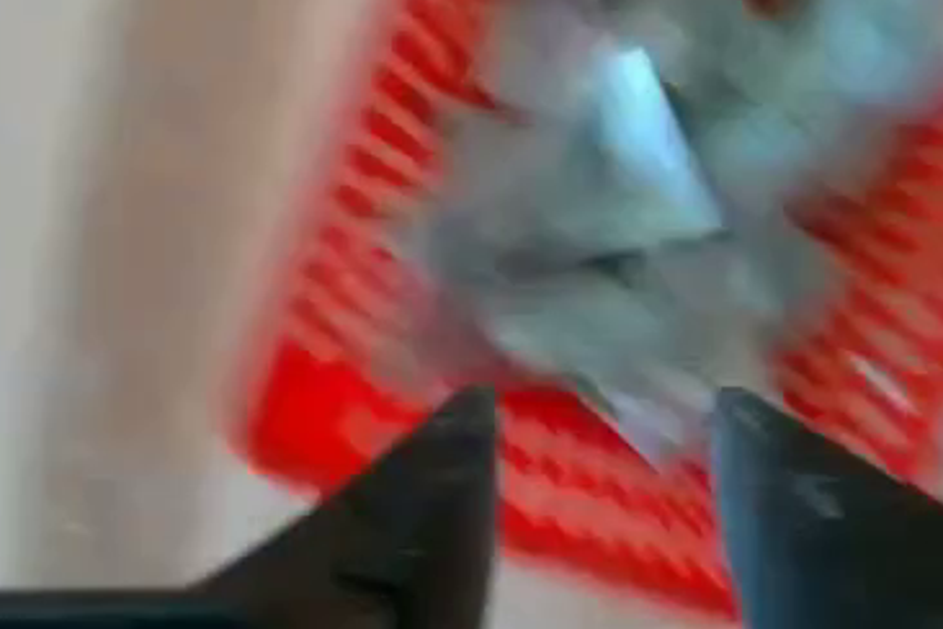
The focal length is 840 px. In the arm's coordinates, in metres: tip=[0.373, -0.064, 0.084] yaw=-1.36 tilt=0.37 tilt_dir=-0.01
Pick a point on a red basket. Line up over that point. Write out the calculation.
Red basket: pixel (614, 540)
Going straight down, the gripper lands at: (569, 385)
Error right in the image: about 0.007 m
Error up in the image: about -0.026 m
Image right, in the arm's axes = (cos(yaw), sin(yaw)) = (cos(-1.36), sin(-1.36)) = (0.209, -0.978)
Image up, in the arm's axes = (-sin(yaw), cos(yaw)) = (0.978, 0.209)
Move = error right * image right + error up * image up = 0.007 * (0.209, -0.978) + (-0.026) * (0.978, 0.209) = (-0.024, -0.012) m
Target = tip + move = (0.373, -0.064) + (-0.024, -0.012) = (0.349, -0.076) m
Distance to move = sqrt((-0.024)^2 + (-0.012)^2) = 0.027 m
Already lined up (within 0.02 m)? 0.027 >= 0.02, so no
